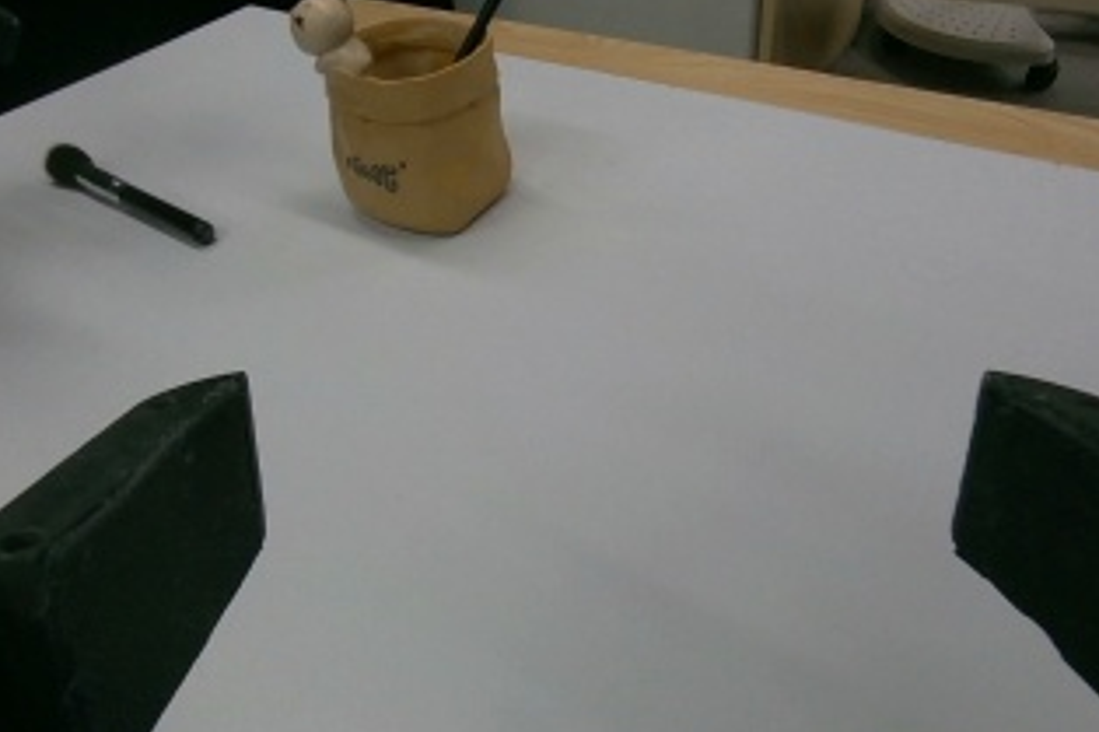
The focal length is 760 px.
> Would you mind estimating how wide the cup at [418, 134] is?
7.3 cm
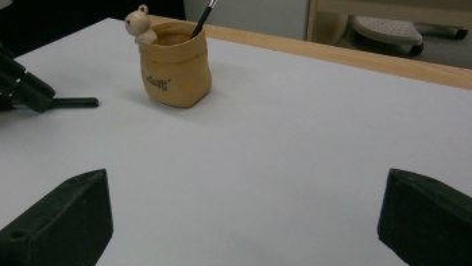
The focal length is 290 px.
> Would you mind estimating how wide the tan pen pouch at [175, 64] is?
7.5 cm
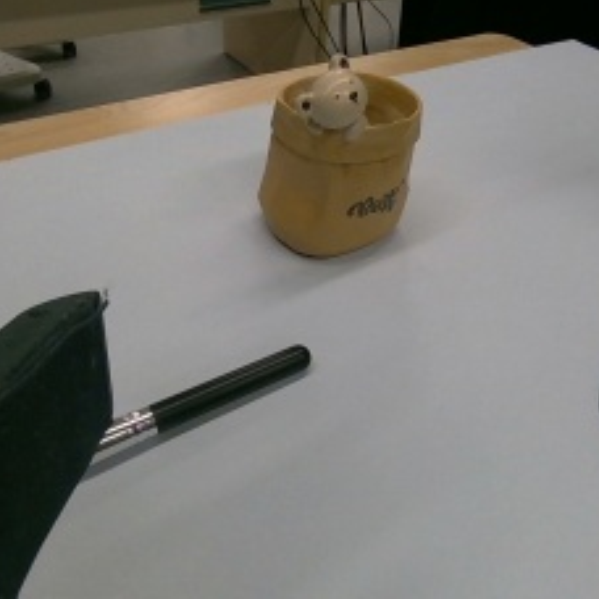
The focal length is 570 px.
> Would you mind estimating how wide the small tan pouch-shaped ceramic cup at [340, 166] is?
7.5 cm
